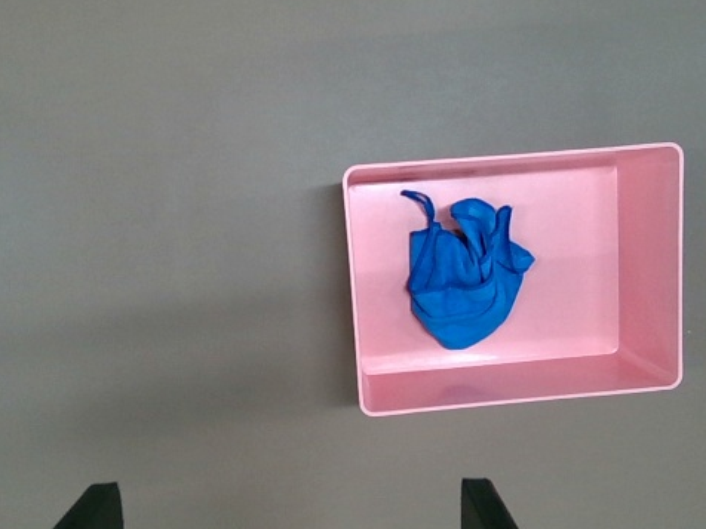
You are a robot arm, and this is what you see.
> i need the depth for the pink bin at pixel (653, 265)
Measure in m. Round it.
0.60 m
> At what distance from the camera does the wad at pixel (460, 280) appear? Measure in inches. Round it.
25 in
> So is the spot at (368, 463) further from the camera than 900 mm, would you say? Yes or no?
no
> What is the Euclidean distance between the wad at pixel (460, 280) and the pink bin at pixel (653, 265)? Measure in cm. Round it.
20 cm
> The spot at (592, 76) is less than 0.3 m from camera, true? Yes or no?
no
